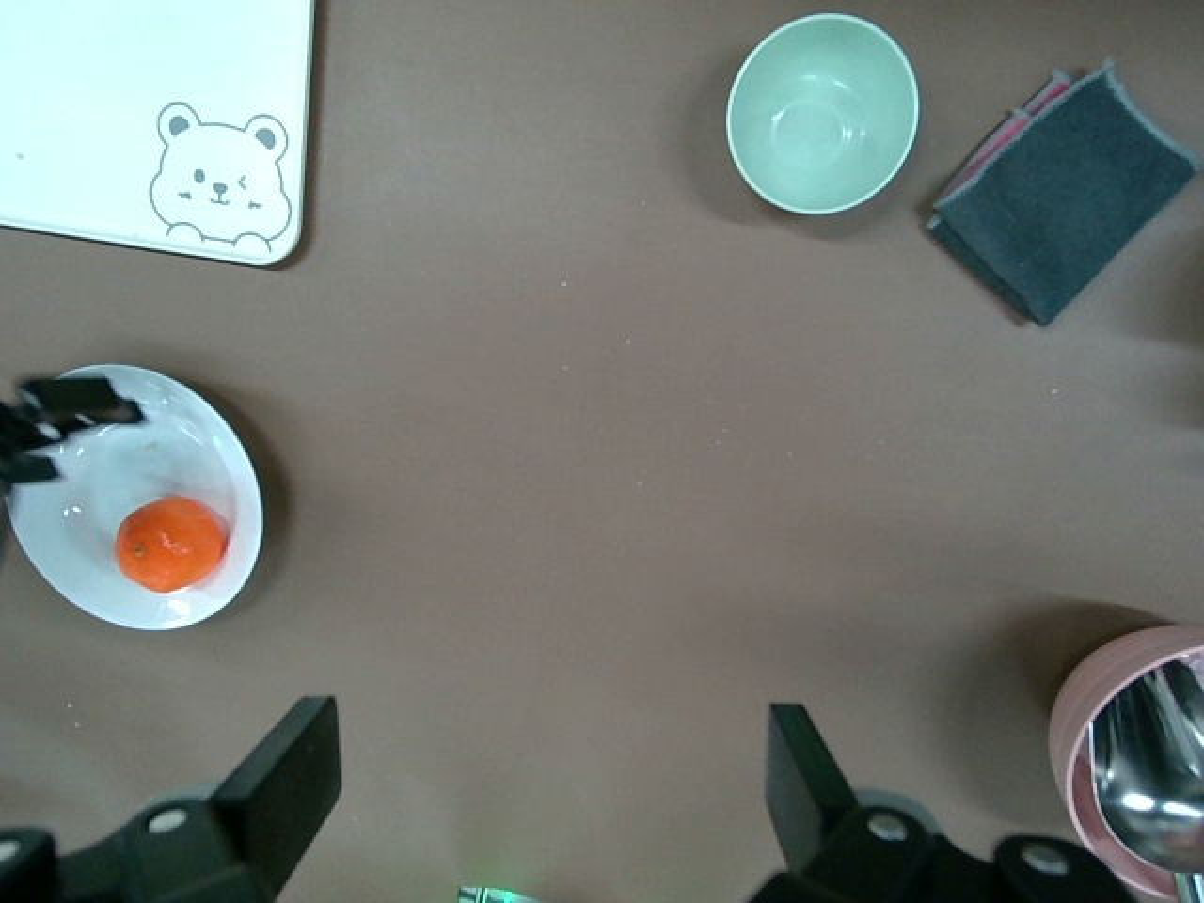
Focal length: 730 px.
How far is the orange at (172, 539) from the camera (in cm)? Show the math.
Real span ~ 7.7 cm
Edges: (155, 592), (186, 497)
Span in pixels = sqrt((186 - 155)**2 + (592 - 497)**2) = 100 px
Distance from the camera = focal length * real span / span in pixels = 730 * 7.7 / 100 = 56.2 cm
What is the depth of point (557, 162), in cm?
53.1
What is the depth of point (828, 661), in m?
0.589
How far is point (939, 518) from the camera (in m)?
0.556
